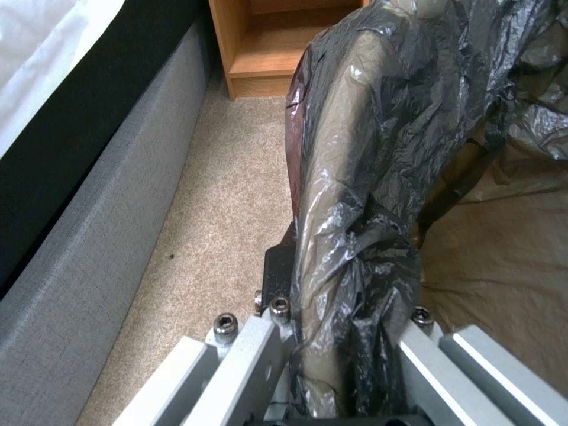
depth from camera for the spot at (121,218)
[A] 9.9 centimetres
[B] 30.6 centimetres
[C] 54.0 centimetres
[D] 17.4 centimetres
[C] 54.0 centimetres
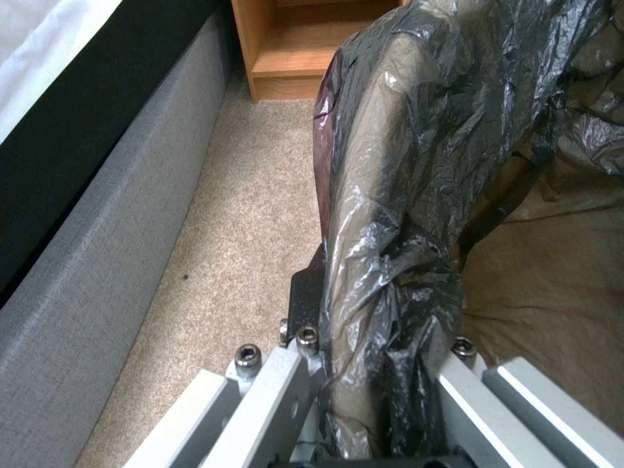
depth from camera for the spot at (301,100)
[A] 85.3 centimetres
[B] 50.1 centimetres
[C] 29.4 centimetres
[A] 85.3 centimetres
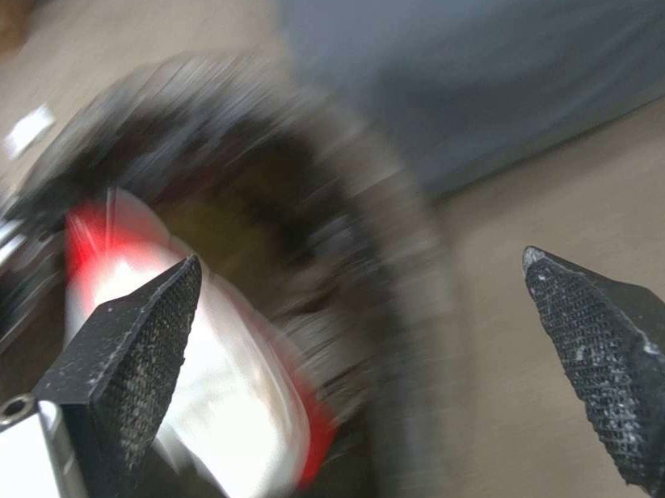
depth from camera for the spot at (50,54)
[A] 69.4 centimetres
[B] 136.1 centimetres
[B] 136.1 centimetres
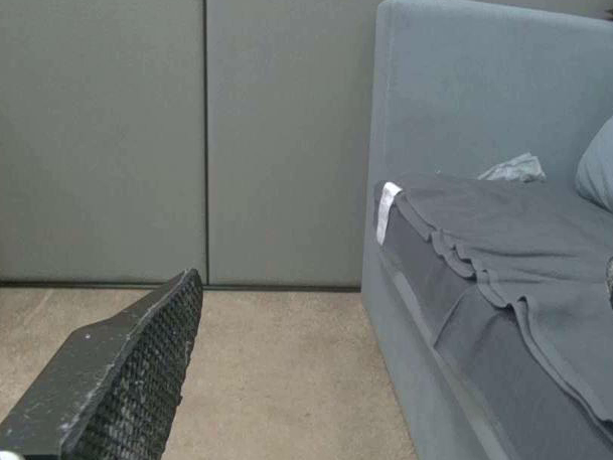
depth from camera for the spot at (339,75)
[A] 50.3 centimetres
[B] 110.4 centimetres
[B] 110.4 centimetres
